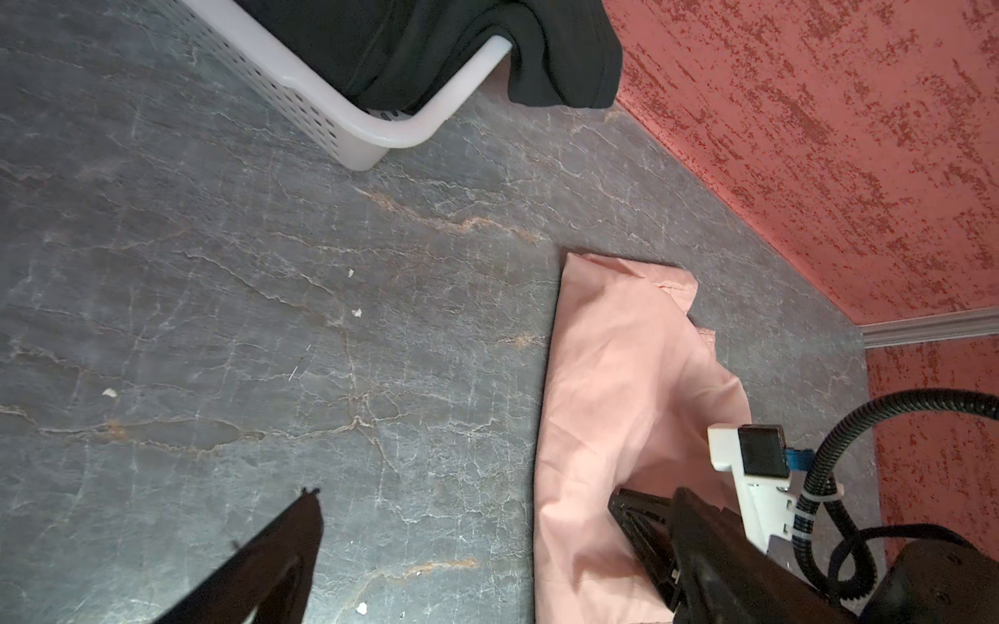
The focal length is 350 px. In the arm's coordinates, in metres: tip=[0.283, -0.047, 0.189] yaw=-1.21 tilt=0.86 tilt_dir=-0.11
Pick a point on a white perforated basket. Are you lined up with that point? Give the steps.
White perforated basket: at (276, 70)
Where the gripper would land, going straight down: (372, 454)
Error right in the picture: about -0.078 m
Error up in the picture: about 0.174 m
Picture right, in the arm's axes = (cos(yaw), sin(yaw)) = (cos(-1.21), sin(-1.21)) = (0.353, -0.936)
Picture up, in the arm's axes = (-sin(yaw), cos(yaw)) = (0.936, 0.353)
Move = error right * picture right + error up * picture up = -0.078 * (0.353, -0.936) + 0.174 * (0.936, 0.353) = (0.135, 0.134) m
Goal = tip + move = (0.283, -0.047) + (0.135, 0.134) = (0.418, 0.087) m
Distance to move = sqrt(0.135^2 + 0.134^2) = 0.190 m
Lined up (within 0.02 m)? 0.190 >= 0.02, so no
